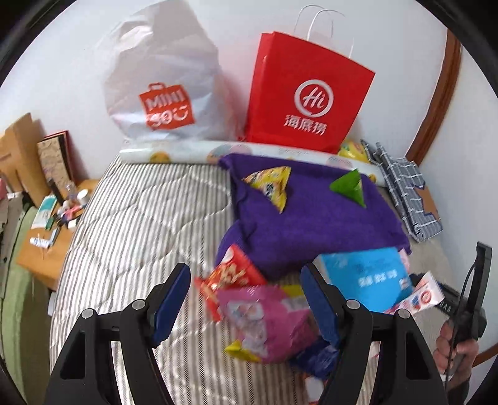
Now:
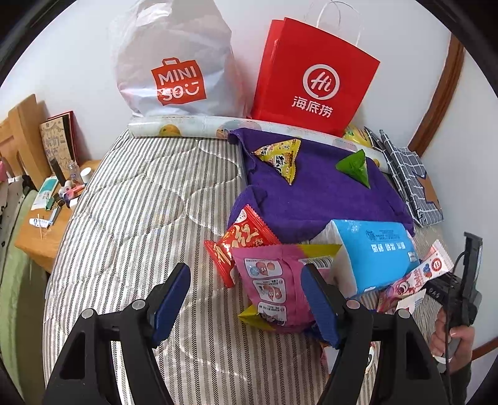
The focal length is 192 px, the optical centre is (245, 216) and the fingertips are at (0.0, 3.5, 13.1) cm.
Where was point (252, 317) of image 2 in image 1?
[237, 351]
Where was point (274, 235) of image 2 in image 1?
[260, 273]
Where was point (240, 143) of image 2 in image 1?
[230, 170]
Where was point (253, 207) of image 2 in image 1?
[240, 245]
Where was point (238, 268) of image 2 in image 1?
[223, 309]
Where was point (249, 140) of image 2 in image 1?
[240, 166]
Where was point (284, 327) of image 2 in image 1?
[269, 359]
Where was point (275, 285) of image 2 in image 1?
[257, 326]
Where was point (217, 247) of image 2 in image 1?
[205, 285]
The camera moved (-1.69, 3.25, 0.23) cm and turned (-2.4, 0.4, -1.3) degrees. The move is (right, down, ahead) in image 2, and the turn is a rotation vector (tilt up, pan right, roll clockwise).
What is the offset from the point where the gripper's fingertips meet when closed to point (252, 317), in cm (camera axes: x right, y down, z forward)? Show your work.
In image 1: (237, 351)
Lens distortion: too large to triangulate
Depth ≈ 15.4 cm
Right of the camera ≈ 0.6 cm
Down from the camera ≈ 9.0 cm
From the fingertips = (right, down, depth) - fingertips = (0.6, 9.0, 15.4) - (0.0, 3.5, 13.1) = (0.6, 5.5, 2.3) cm
Would the fingertips close on that exact spot? no
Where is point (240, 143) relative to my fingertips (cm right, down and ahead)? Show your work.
In image 1: (230, 170)
Lens distortion: too large to triangulate
Depth ≈ 29.3 cm
Right of the camera ≈ -0.8 cm
Down from the camera ≈ -11.8 cm
From the fingertips = (right, down, depth) - fingertips = (-0.8, -11.8, 29.3) - (0.0, 3.5, 13.1) = (-0.8, -15.3, 16.2) cm
Would the fingertips close on that exact spot? no
